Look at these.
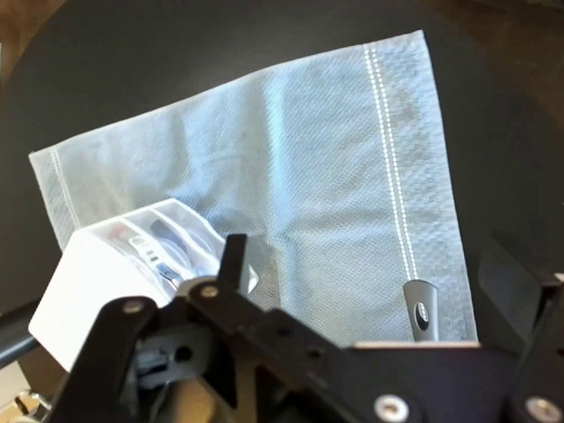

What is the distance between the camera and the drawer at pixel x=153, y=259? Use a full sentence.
The camera sees the drawer at pixel x=153, y=259 at a depth of 0.515 metres.

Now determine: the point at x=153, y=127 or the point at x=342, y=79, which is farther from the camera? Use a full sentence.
Of the point at x=153, y=127 and the point at x=342, y=79, the one sitting further away is the point at x=153, y=127.

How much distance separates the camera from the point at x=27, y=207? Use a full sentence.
From where the picture was taken, the point at x=27, y=207 is about 0.792 metres away.

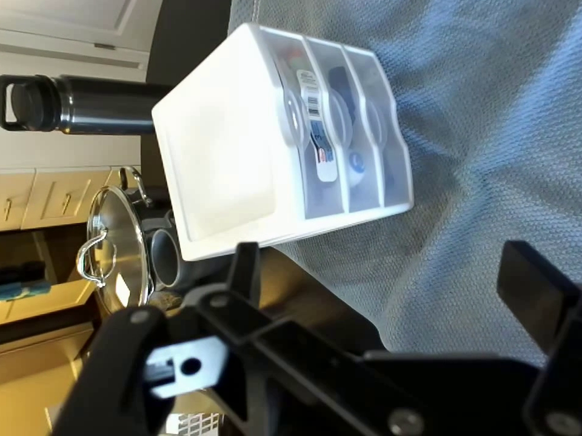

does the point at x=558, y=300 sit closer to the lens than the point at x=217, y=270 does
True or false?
True.

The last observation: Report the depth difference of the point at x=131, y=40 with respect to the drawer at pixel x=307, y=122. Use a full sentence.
From the camera, the point at x=131, y=40 is more distant than the drawer at pixel x=307, y=122 by 1.755 metres.

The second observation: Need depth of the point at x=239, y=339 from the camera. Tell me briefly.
The depth of the point at x=239, y=339 is 0.098 metres.

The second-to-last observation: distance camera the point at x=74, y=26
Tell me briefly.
The scene depth at the point at x=74, y=26 is 0.643 metres.

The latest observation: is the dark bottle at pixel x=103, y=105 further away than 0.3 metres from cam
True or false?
True.

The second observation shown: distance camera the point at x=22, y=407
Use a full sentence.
The distance from the camera to the point at x=22, y=407 is 2.854 metres.

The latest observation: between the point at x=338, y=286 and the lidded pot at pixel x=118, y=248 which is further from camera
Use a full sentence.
Of the point at x=338, y=286 and the lidded pot at pixel x=118, y=248, the one sitting further away is the lidded pot at pixel x=118, y=248.

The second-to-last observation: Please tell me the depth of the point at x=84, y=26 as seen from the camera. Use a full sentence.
The picture puts the point at x=84, y=26 at a depth of 0.634 metres.

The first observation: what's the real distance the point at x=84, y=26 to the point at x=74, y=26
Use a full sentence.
A string stretched from the point at x=84, y=26 to the point at x=74, y=26 would measure 0.021 metres.

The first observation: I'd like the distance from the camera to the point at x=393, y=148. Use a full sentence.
Looking through the camera, the point at x=393, y=148 is about 0.469 metres away.

